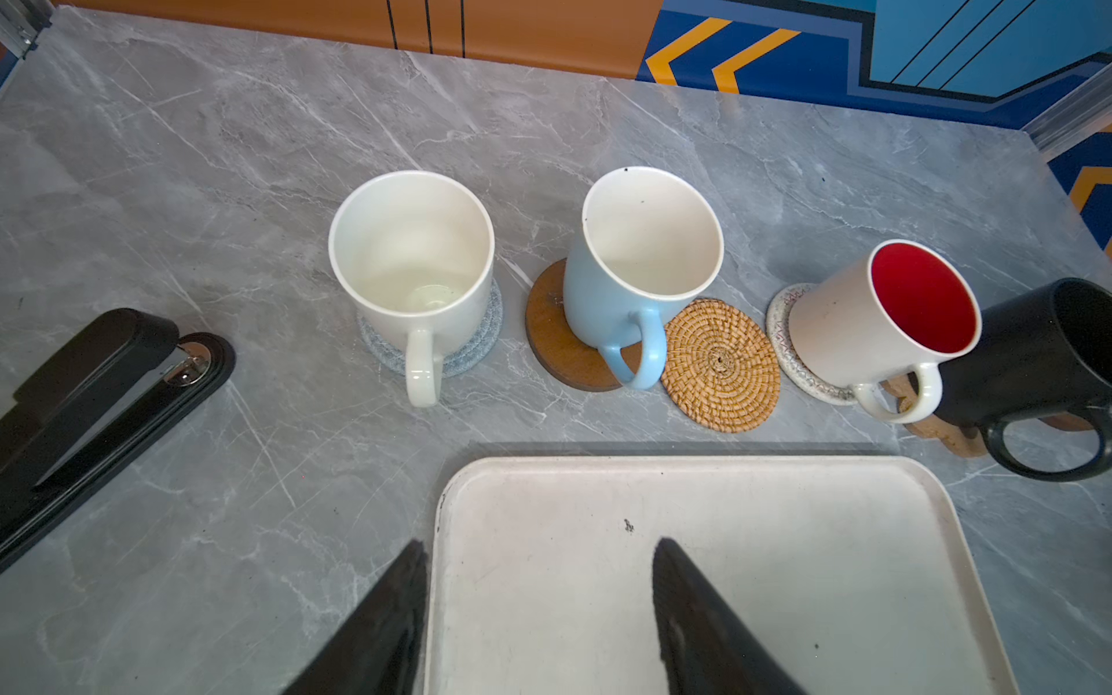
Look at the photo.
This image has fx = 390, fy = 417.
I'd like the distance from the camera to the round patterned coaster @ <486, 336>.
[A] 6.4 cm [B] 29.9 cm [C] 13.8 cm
B
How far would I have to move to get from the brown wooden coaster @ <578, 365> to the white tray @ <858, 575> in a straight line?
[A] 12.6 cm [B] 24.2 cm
B
